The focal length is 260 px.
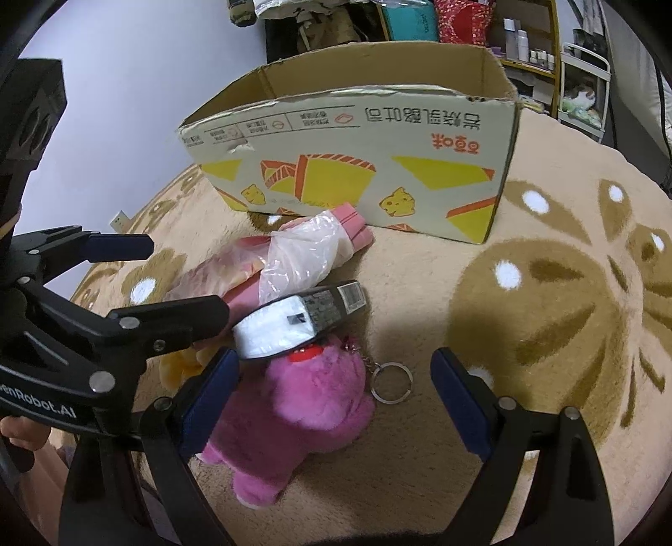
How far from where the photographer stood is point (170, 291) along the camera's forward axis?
12.0 cm

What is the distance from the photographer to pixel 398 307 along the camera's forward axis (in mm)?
158

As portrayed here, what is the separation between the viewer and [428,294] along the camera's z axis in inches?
6.18

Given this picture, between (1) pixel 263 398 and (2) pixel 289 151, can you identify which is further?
(2) pixel 289 151

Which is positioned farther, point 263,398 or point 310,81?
point 310,81

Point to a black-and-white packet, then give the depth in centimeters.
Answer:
(298, 318), 9.6 centimeters

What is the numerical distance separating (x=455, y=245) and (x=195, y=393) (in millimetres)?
176

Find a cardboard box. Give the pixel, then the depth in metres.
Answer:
(357, 139), 0.128 metres

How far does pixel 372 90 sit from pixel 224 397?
149 millimetres

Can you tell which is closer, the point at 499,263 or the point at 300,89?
the point at 499,263

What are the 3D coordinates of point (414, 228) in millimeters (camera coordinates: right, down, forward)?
(57, -37, 179)

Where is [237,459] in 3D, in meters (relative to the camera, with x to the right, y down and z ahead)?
(-0.047, 0.087, 0.096)

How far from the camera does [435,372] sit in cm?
10.1

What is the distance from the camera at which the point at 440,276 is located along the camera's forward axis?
16.1 cm

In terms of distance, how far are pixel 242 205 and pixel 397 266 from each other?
0.532ft

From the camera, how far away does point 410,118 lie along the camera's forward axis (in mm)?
104

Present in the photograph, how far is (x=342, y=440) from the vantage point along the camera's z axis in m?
0.113

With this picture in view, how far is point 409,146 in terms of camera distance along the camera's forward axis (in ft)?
0.393

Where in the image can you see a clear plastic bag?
(290, 261)

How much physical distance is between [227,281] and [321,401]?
0.235 feet

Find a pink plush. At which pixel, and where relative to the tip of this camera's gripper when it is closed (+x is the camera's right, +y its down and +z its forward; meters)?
[293,415], offset (-0.020, 0.026, -0.023)
